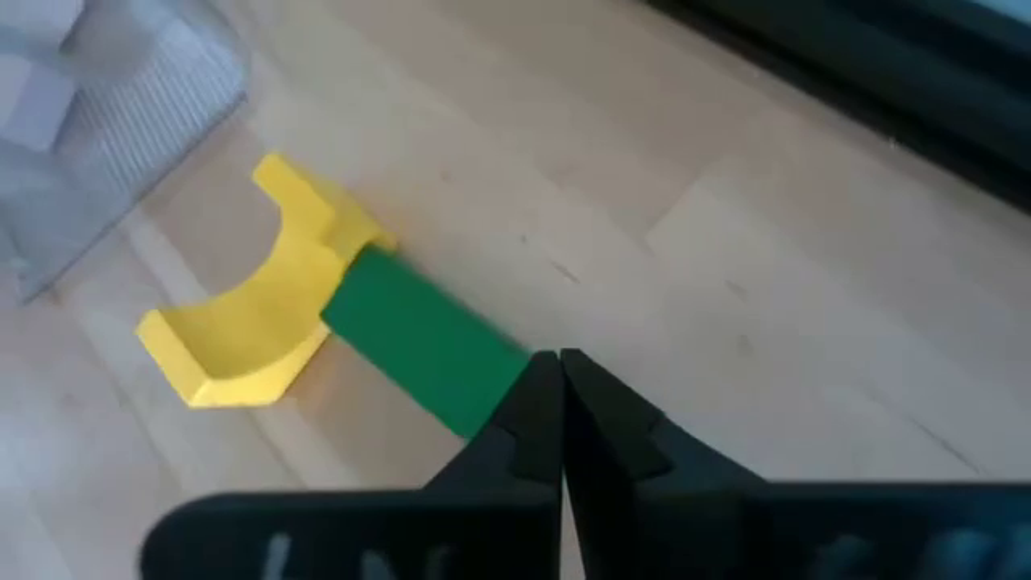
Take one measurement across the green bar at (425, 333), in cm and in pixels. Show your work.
Real size ≈ 2.4 cm
Opposite edges: (393, 379), (452, 297)
Apparent size = √((452 - 393)² + (379 - 297)²) = 101 px
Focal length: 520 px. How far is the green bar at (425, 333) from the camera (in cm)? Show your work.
Distance from the camera = focal length · real size / apparent size = 520 · 2.4 / 101 = 12.4 cm
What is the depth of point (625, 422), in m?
0.072
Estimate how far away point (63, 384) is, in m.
0.171
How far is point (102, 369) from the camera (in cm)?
16.7
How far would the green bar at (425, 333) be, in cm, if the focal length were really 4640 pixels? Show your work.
Distance from the camera = focal length · real size / apparent size = 4640 · 2.4 / 101 = 110.3 cm
